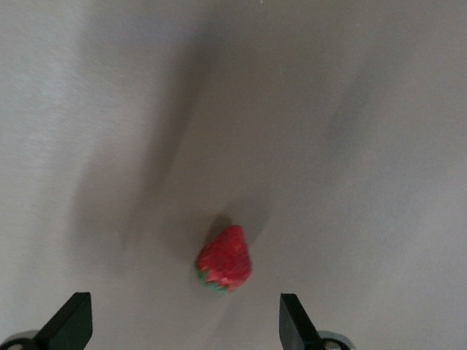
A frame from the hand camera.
gripper-frame offset to the small red strawberry located at (223, 264) (centimetres; use signs: + is right and up and forward):
2, 1, 2
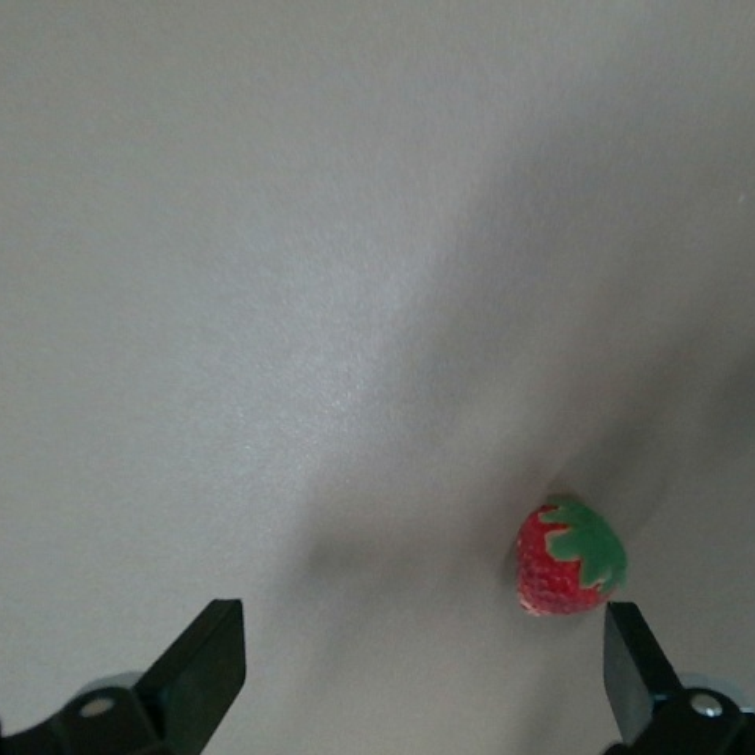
gripper-frame offset to the small red strawberry located at (573, 559) (centimetres; use signs: + is right and up and forward):
4, 2, 0
